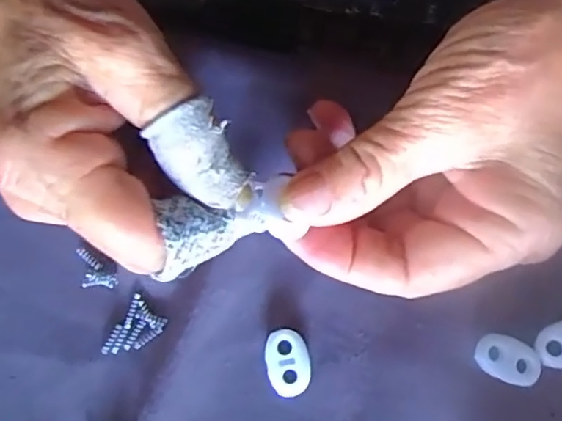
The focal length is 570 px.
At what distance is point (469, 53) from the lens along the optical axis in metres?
0.164

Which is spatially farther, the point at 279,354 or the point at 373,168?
the point at 279,354

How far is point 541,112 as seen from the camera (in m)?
0.164

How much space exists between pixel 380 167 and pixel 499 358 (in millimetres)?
88

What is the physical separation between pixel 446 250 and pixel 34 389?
154mm

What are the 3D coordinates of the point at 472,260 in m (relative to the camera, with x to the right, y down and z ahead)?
(0.057, 0.015, 0.171)

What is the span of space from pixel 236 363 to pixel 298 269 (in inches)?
1.61

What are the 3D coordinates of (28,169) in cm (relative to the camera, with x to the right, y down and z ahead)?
(-6.6, -1.1, 14.9)

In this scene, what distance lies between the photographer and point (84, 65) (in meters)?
0.158

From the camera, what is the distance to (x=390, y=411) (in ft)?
0.678

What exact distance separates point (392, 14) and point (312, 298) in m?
0.128

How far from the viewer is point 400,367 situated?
0.689 ft

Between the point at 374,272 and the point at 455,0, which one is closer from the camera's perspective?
the point at 374,272

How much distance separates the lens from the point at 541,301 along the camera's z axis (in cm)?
21.5

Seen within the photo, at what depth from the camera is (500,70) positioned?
16.3cm

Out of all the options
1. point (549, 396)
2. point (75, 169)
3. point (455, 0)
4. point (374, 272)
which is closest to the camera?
point (75, 169)

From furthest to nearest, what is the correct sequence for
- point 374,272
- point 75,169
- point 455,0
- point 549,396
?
point 455,0
point 549,396
point 374,272
point 75,169

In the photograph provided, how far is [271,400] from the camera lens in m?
0.209

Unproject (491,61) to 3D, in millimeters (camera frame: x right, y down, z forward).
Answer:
(60, -43, 162)

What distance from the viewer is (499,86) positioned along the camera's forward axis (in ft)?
0.534

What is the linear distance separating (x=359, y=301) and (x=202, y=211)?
0.259ft

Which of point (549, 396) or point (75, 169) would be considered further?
point (549, 396)

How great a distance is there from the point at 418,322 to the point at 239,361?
0.220 ft
